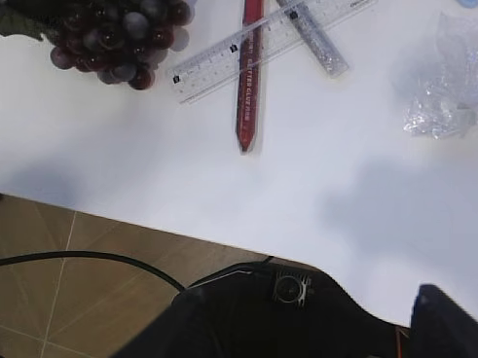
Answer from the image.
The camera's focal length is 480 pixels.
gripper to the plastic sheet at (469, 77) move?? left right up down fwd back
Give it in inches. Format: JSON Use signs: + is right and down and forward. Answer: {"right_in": 4, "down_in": -1, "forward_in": 8}
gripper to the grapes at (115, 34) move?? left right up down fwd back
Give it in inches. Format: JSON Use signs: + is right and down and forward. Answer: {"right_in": -5, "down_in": -2, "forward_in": 10}
